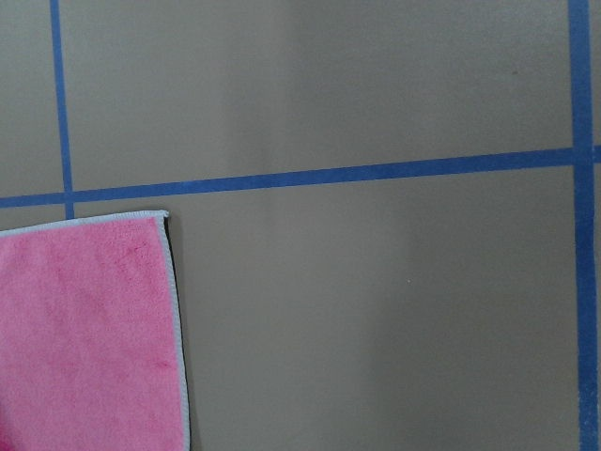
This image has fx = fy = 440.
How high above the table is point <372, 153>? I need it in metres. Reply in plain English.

It's 0.000 m up.

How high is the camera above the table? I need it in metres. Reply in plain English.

The camera is at 0.294 m.

